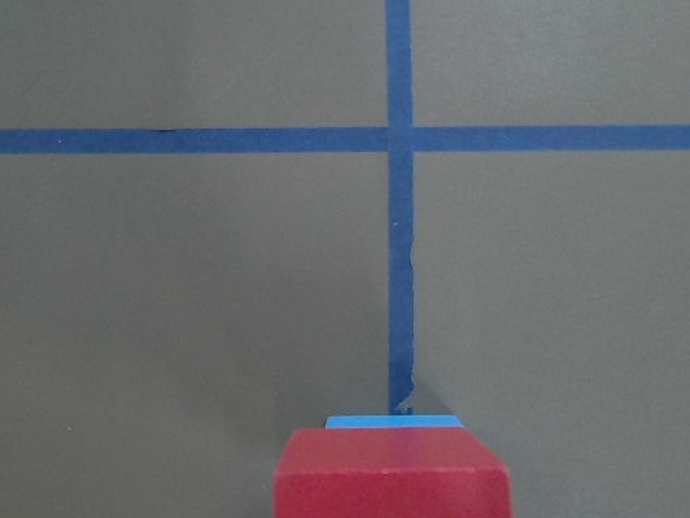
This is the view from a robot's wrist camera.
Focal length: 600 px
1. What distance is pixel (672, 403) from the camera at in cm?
I'd say 23.4 cm.
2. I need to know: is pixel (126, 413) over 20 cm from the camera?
yes
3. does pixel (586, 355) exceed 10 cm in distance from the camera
yes
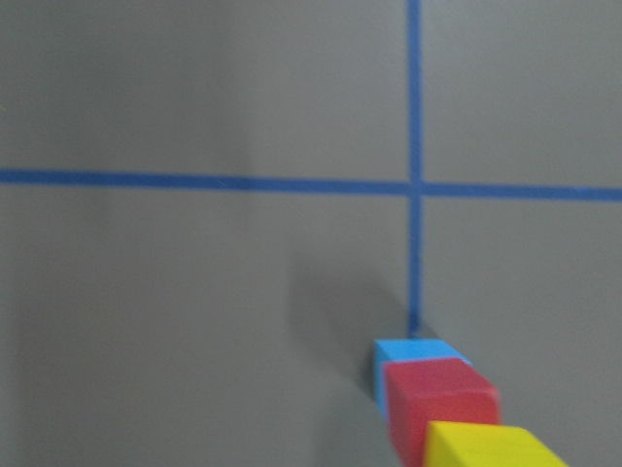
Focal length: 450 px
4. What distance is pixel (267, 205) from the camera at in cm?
I'd say 31.8 cm.
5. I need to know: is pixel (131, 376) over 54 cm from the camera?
no
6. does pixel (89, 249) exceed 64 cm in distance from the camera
no
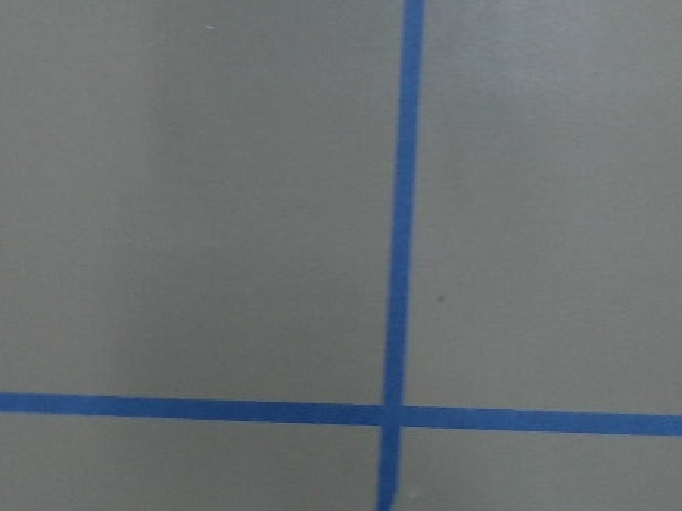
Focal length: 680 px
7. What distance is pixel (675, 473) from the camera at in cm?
I'd say 32.0 cm.
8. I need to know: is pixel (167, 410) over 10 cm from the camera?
yes
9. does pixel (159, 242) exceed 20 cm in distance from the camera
yes
